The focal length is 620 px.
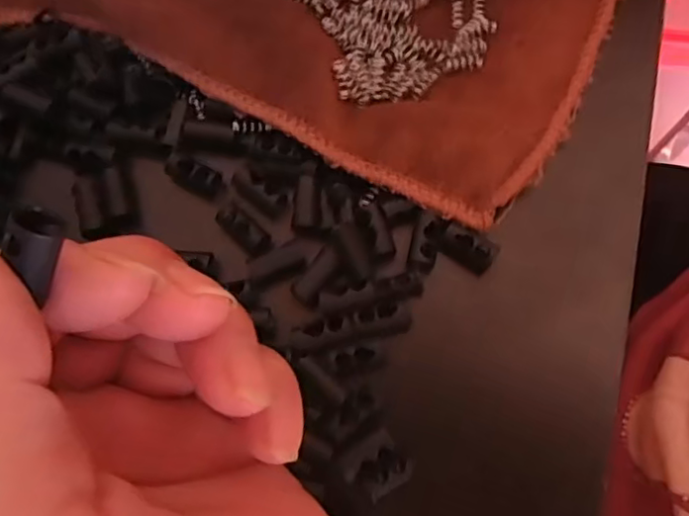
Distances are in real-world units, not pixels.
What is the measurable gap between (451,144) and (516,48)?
4.9 cm

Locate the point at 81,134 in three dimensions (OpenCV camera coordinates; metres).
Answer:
(-0.091, -0.043, 0.216)

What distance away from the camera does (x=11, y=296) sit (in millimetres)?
99

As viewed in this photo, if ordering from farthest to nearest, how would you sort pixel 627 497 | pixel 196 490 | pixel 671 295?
pixel 671 295, pixel 627 497, pixel 196 490

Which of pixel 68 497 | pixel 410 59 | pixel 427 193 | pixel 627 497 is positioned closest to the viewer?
pixel 68 497

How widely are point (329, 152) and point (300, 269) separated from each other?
0.04 m

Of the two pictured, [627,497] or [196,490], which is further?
[627,497]

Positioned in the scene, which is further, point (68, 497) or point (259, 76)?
point (259, 76)

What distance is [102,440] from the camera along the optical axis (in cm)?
13.1

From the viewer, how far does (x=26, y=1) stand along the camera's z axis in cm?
22.1

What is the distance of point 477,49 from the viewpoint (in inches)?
8.62

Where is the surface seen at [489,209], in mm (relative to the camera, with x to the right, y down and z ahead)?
(47, -16, 200)

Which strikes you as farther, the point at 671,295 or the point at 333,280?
the point at 671,295

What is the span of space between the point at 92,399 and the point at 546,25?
19.6 cm

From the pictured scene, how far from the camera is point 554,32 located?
8.85 inches

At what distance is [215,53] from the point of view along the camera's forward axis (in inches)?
8.31

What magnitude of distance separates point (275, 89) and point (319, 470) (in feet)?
0.40

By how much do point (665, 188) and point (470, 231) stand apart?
29.9 cm

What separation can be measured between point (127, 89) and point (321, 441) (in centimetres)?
13.5

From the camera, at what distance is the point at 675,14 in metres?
1.24

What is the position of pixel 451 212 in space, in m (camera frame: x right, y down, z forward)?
(0.034, -0.015, 0.198)

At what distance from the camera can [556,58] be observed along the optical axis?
0.724 feet

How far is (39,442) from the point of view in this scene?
91 mm
